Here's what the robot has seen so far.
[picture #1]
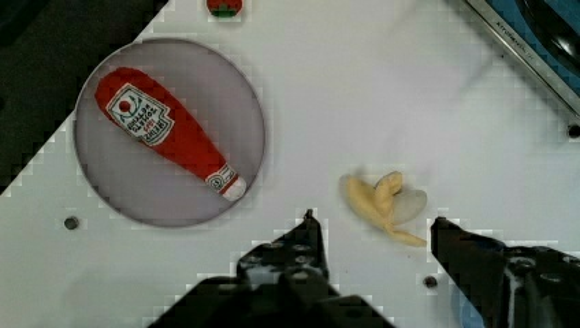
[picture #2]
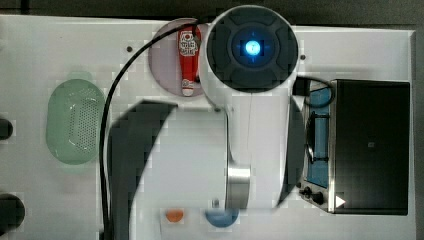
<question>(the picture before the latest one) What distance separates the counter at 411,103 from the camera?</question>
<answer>The camera sees the counter at 411,103 at a depth of 0.566 m.</answer>
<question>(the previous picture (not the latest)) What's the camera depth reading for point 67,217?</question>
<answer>Point 67,217 is at a depth of 0.563 m.</answer>
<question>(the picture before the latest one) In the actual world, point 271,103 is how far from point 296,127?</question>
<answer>From point 271,103 to point 296,127 it is 0.047 m.</answer>
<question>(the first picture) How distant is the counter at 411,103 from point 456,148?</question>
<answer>distance from point 456,148 to the counter at 411,103 is roughly 0.085 m</answer>
